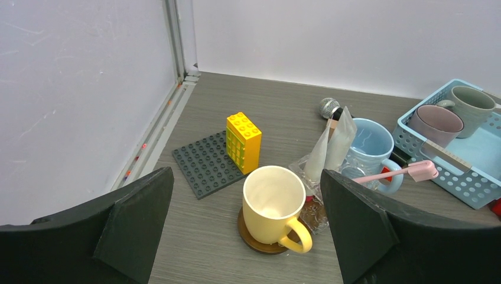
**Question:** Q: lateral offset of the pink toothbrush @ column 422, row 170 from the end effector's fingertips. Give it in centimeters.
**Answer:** 21.3 cm to the right

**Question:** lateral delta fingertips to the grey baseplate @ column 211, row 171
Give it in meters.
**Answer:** 0.071 m to the left

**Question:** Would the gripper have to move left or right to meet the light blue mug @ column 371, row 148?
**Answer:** right

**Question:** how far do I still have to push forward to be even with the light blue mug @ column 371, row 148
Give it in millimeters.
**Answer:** 217 mm

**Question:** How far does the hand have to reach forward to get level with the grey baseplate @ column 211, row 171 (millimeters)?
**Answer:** 191 mm

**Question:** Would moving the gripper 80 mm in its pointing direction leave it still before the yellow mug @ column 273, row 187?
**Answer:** yes

